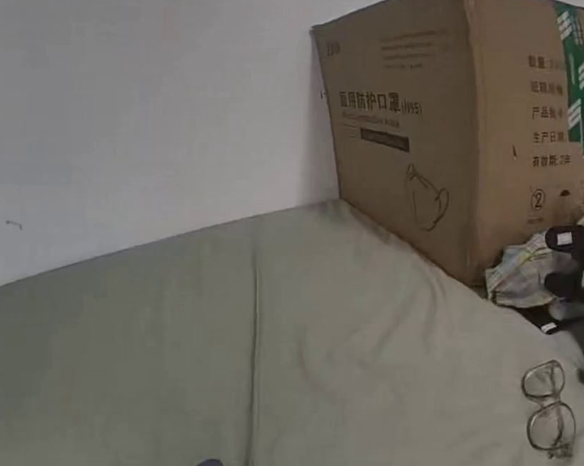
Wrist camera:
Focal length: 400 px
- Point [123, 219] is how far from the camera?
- 1.040 m
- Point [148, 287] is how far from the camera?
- 0.790 m
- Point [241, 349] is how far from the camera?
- 0.562 m
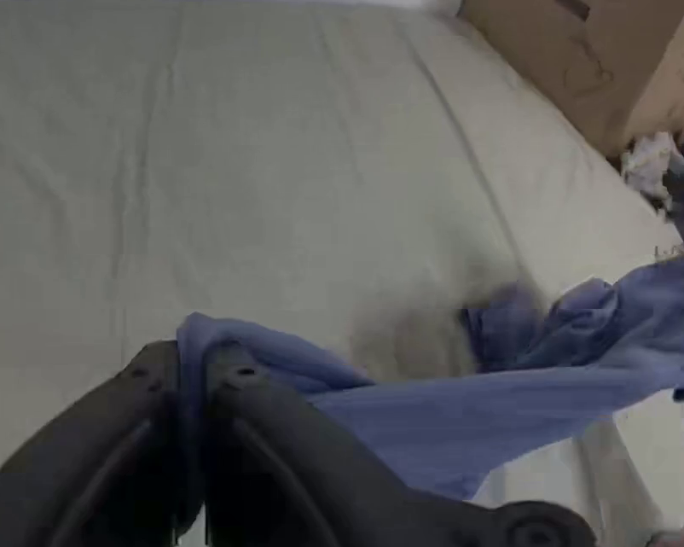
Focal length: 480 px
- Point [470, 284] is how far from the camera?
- 0.590 m
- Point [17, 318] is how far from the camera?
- 0.379 m
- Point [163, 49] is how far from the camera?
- 0.700 m
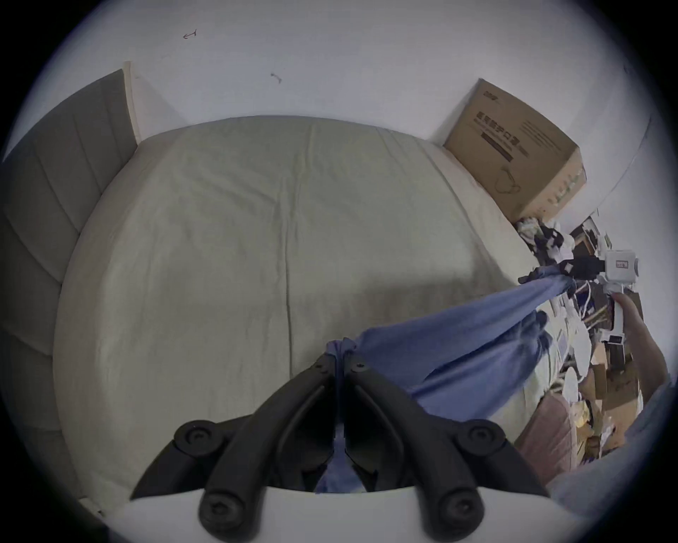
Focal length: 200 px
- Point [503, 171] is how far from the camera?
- 0.625 m
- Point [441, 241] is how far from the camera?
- 0.415 m
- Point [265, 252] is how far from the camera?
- 0.296 m
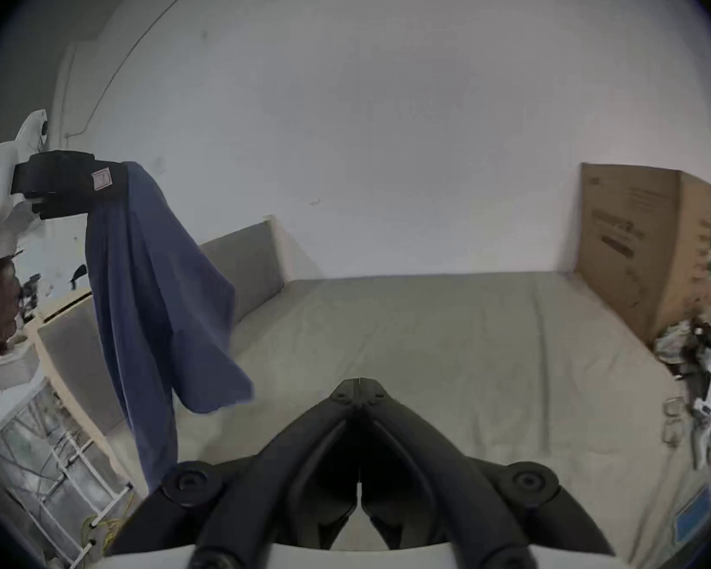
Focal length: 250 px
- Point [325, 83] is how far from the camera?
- 0.871 m
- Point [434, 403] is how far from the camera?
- 0.458 m
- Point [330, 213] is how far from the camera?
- 1.141 m
